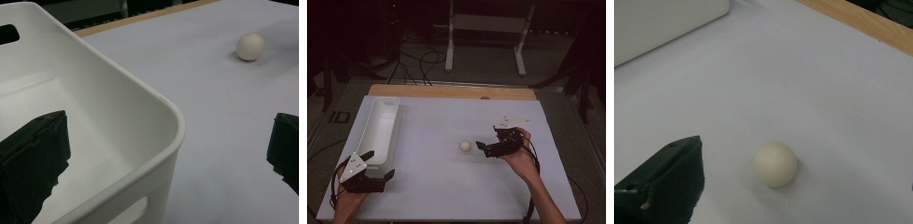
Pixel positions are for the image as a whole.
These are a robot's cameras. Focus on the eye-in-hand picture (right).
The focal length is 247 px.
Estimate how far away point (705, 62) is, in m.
0.33
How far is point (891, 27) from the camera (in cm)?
41.3
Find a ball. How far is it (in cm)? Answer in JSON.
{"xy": [776, 164], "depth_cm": 20.7}
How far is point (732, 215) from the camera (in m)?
0.22
